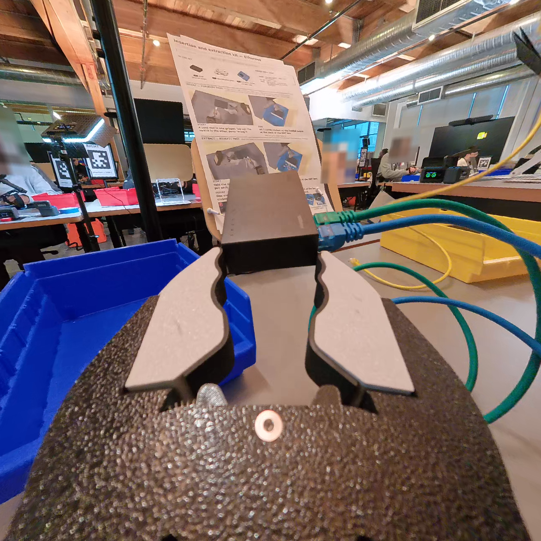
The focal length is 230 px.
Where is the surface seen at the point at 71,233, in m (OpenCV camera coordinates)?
(-1.947, -0.365, 2.220)

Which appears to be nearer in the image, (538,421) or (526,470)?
(526,470)

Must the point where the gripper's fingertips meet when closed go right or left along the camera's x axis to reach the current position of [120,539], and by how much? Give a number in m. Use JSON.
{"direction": "left", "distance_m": 0.023}

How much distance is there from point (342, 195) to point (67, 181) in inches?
102.32

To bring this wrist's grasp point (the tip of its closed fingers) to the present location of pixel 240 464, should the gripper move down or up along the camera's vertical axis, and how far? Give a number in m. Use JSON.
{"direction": "down", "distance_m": 0.048}

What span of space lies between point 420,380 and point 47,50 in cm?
762.5

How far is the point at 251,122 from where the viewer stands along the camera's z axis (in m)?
0.50

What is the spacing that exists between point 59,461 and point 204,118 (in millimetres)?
544

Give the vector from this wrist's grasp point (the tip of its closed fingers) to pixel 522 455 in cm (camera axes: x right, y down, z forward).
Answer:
(20.7, 16.2, 4.3)

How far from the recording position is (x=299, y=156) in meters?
0.54

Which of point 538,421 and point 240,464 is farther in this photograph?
point 538,421

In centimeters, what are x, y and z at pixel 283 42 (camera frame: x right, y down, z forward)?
(28.4, -484.6, 482.3)

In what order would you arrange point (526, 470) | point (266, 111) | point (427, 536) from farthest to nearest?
point (266, 111)
point (526, 470)
point (427, 536)

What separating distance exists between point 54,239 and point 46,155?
5.056 ft

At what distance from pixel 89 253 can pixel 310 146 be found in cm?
51.5

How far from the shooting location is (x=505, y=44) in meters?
3.83

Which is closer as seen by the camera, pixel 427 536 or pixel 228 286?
pixel 427 536

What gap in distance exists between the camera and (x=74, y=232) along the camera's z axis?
2226 millimetres

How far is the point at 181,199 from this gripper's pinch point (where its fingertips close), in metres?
1.84

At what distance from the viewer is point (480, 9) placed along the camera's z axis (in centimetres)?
267.9

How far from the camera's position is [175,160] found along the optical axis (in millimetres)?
1492

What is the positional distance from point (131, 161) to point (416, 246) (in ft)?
2.72

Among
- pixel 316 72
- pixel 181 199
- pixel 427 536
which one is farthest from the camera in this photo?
pixel 316 72

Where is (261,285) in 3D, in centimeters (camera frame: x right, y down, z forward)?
(-2.0, 3.0, 47.3)

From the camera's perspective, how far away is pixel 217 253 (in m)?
0.12

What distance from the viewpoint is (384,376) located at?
63mm

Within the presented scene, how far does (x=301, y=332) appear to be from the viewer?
1.100 ft
